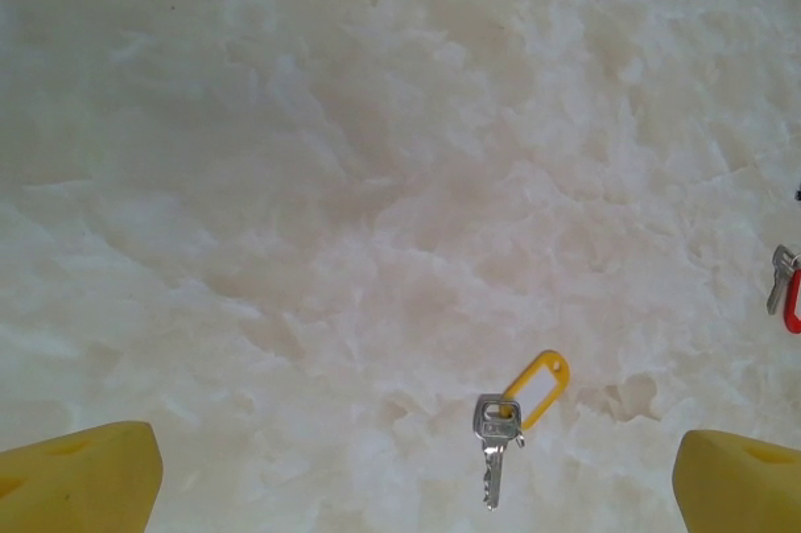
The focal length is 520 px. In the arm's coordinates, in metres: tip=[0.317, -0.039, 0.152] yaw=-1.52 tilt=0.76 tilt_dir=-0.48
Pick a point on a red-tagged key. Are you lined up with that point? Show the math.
Red-tagged key: pixel (795, 296)
Where the gripper would land if lowered straight down: (270, 397)
Error right in the image ≈ 0.365 m
Error up in the image ≈ 0.065 m
Image right, in the arm's axes = (cos(yaw), sin(yaw)) = (cos(-1.52), sin(-1.52)) = (0.051, -0.999)
Image up, in the arm's axes = (-sin(yaw), cos(yaw)) = (0.999, 0.051)
Move = error right · image right + error up · image up = 0.365 · (0.051, -0.999) + 0.065 · (0.999, 0.051) = (0.084, -0.361) m
New position = tip + move = (0.317, -0.039) + (0.084, -0.361) = (0.401, -0.400) m
Distance to move = √(0.084² + (-0.361)²) = 0.371 m
Lined up (within 0.02 m)? 0.371 ≥ 0.02, so no
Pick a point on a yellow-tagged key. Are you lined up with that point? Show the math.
Yellow-tagged key: pixel (510, 417)
Where the gripper would land if lowered straight down: (270, 397)
Error right in the image ≈ 0.119 m
Error up in the image ≈ -0.011 m
Image right, in the arm's axes = (cos(yaw), sin(yaw)) = (cos(-1.52), sin(-1.52)) = (0.051, -0.999)
Image up, in the arm's axes = (-sin(yaw), cos(yaw)) = (0.999, 0.051)
Move = error right · image right + error up · image up = 0.119 · (0.051, -0.999) + (-0.011) · (0.999, 0.051) = (-0.005, -0.119) m
New position = tip + move = (0.317, -0.039) + (-0.005, -0.119) = (0.312, -0.158) m
Distance to move = √((-0.005)² + (-0.119)²) = 0.119 m
Lined up (within 0.02 m)? 0.119 ≥ 0.02, so no
